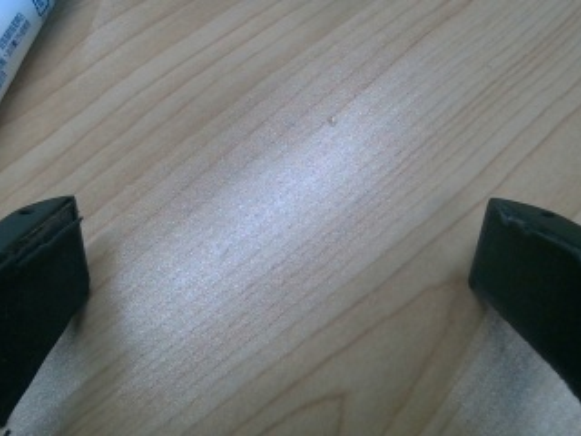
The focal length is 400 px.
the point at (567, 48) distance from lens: 13.9 cm
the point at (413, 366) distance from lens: 9.4 cm
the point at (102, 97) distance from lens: 11.3 cm
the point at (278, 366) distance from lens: 9.1 cm
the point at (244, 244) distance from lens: 10.1 cm
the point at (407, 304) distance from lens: 10.0 cm
